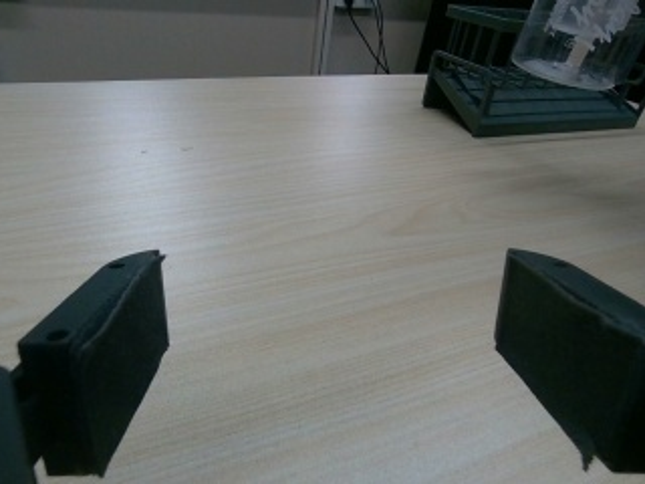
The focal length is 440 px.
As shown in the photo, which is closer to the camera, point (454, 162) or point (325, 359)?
point (325, 359)

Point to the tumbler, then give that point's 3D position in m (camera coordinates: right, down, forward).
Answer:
(581, 39), at (0.171, -0.134, 0.297)

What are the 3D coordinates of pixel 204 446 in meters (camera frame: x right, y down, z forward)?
(-0.040, 0.069, 0.144)

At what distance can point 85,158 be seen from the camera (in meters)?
0.312

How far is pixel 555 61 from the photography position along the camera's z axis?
0.310 meters

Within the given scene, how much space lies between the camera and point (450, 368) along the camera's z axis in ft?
0.615

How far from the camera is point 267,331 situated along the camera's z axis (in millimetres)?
191

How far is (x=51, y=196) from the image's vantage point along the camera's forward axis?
0.263 m

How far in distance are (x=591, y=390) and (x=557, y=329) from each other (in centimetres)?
1.2

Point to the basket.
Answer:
[525, 99]

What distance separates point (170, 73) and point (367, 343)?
5.454ft

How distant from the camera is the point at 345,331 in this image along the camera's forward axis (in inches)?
7.78

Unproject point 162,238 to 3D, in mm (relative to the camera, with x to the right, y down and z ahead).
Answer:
(-90, -2, 239)

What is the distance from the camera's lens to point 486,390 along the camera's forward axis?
0.589ft

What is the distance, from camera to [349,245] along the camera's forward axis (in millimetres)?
257

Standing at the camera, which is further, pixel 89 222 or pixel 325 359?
pixel 89 222

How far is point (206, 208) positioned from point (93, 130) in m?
0.163

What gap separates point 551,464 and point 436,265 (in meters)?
0.115

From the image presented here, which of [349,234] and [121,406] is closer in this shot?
[121,406]
